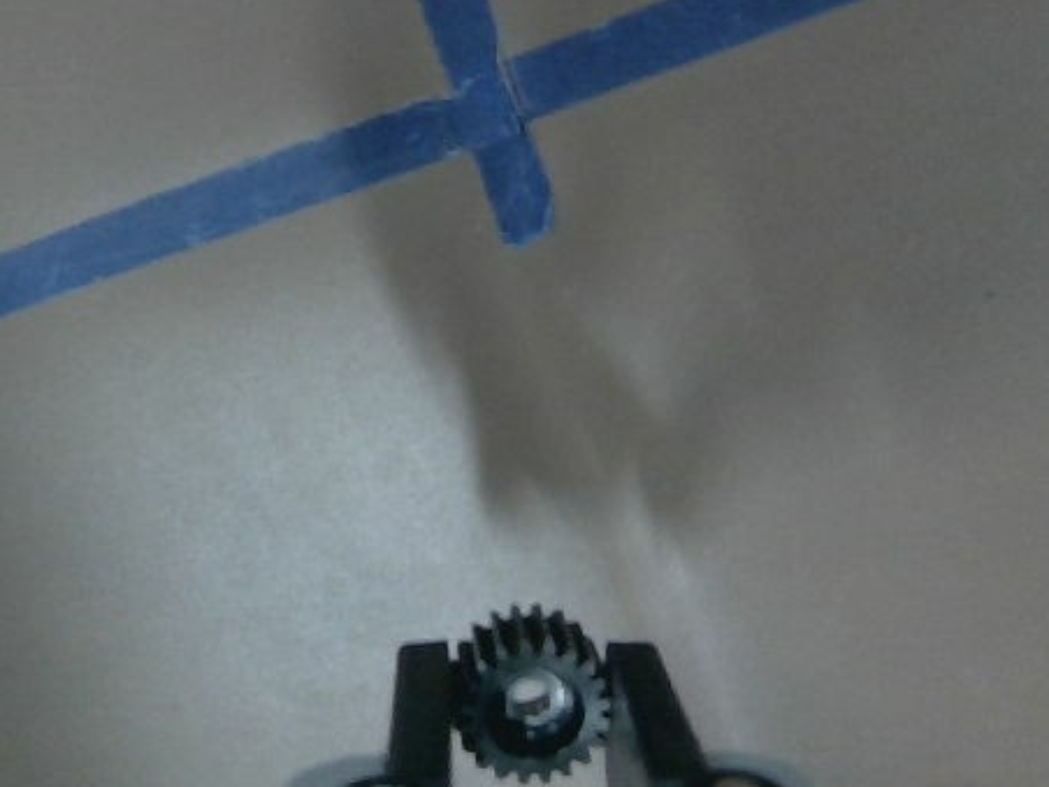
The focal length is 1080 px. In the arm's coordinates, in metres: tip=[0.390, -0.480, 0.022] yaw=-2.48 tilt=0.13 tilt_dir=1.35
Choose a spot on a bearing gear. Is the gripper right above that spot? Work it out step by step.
Bearing gear: pixel (530, 709)
Going straight down, the gripper lands at: (527, 711)
Offset right in the picture ≈ 0.000 m
Offset up in the picture ≈ 0.004 m
Picture right, in the arm's axes = (cos(yaw), sin(yaw)) = (cos(-2.48), sin(-2.48)) = (-0.789, -0.614)
Picture up, in the arm's axes = (-sin(yaw), cos(yaw)) = (0.614, -0.789)
Move = offset right * picture right + offset up * picture up = 0.000 * (-0.789, -0.614) + 0.004 * (0.614, -0.789) = (0.002, -0.003) m
New position = tip + move = (0.390, -0.480) + (0.002, -0.003) = (0.392, -0.483) m
Distance to move = sqrt(0.002^2 + (-0.003)^2) = 0.004 m
Lined up (within 0.02 m)? 0.004 < 0.02, so yes
